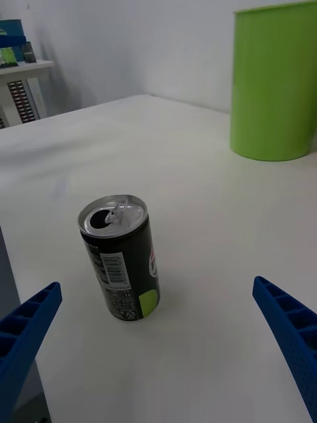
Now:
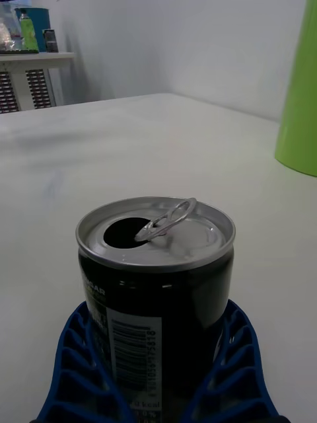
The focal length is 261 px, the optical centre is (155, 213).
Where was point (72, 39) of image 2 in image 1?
[46, 46]
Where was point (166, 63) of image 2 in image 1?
[139, 67]
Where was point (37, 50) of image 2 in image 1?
[16, 62]
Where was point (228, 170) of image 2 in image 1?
[193, 161]
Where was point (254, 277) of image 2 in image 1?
[205, 233]
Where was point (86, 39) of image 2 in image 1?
[60, 46]
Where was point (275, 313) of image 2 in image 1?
[215, 252]
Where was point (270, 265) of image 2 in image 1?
[216, 225]
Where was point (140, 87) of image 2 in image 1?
[118, 89]
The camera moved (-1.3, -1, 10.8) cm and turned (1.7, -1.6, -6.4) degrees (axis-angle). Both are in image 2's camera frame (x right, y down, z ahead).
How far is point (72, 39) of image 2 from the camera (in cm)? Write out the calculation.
Same point in image 1: (46, 46)
Lens distortion: too large to triangulate
Depth ≈ 167.2 cm
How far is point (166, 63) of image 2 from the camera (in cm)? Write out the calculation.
Same point in image 1: (139, 67)
Lens distortion: small
With the camera's turn undone = (139, 67) rotated by (-1.7, 1.6, 6.4) degrees = (162, 77)
Disparity in y = 77 − 63 = 14 px
Pixels from centre = 77 − 213 = -136 px
Depth = (focal length × move down − pixels from centre × move ahead) / disparity = (261 × (-1) − (-136) × 10.8) / 14 = (-261 − (-1468.8)) / 14 = 1207.8 / 14 = 86.3 cm
